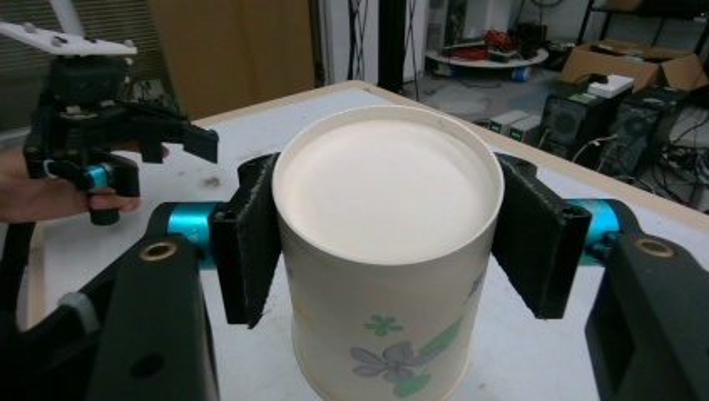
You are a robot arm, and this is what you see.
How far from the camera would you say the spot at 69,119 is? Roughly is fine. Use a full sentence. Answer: Seen from the camera, the spot at 69,119 lies at a depth of 0.3 metres.
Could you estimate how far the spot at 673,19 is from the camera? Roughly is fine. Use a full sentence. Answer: From the viewpoint of this photo, the spot at 673,19 is 2.5 metres away.
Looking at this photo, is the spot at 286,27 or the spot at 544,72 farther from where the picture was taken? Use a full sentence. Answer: From the camera's viewpoint, the farther of the spot at 286,27 and the spot at 544,72 is the spot at 544,72.
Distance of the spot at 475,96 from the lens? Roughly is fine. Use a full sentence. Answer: From the look of it, the spot at 475,96 is 2.4 metres from the camera.
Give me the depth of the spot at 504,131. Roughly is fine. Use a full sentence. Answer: The distance between the lens and the spot at 504,131 is 1.7 metres.
